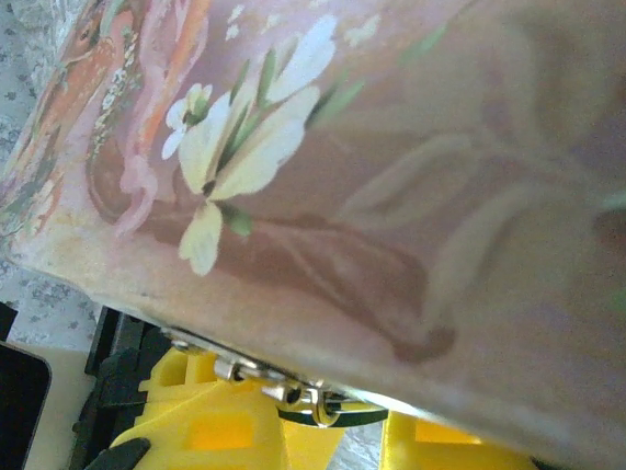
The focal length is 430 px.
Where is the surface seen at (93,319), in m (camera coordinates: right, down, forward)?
(-0.347, 0.133, 0.689)

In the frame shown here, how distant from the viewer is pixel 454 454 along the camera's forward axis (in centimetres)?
6.0

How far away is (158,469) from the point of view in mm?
58

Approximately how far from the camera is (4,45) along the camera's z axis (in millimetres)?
603

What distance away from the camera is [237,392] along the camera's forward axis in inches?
3.13

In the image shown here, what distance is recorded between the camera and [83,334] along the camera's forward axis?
679 mm

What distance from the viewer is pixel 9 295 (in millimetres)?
614

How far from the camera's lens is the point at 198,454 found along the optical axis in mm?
62

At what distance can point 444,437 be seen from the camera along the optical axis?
0.063 m

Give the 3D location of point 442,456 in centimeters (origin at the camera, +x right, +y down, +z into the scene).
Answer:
(1.8, 3.1, 6.0)

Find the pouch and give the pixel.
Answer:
(414, 184)
